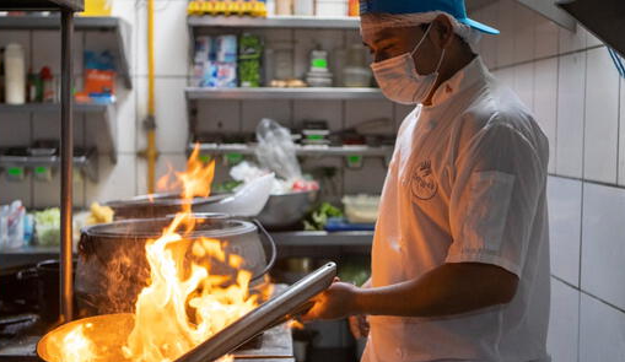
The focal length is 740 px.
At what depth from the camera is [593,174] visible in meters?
2.26

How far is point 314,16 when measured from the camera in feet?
13.2

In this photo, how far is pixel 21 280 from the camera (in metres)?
1.99

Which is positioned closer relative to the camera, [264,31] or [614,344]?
[614,344]

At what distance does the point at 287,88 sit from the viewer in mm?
3917

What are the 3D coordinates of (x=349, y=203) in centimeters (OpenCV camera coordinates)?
(19, 12, 391)

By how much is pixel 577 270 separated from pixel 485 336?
91cm

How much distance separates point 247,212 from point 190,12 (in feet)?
4.17

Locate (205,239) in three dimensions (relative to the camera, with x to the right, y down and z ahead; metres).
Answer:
(-0.23, 0.13, 1.58)

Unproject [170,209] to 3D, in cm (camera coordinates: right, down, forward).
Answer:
(-46, 9, 238)

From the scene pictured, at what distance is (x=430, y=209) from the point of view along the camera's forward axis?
1.62 m

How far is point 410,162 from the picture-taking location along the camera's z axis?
1.71 metres

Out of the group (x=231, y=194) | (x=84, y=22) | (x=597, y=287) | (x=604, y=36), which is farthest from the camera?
(x=84, y=22)

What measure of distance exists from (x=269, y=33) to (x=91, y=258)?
282 cm

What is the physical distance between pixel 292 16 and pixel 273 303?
9.84ft

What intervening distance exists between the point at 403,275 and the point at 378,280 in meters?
0.12

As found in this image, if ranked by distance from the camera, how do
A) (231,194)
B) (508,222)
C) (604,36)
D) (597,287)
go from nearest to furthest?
(508,222)
(604,36)
(597,287)
(231,194)

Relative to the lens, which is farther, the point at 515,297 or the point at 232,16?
the point at 232,16

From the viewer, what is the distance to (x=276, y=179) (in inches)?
155

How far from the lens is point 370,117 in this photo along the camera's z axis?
4.32 m

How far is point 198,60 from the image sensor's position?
4.03 metres

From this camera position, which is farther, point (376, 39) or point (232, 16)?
point (232, 16)

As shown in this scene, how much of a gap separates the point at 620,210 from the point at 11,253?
274 cm
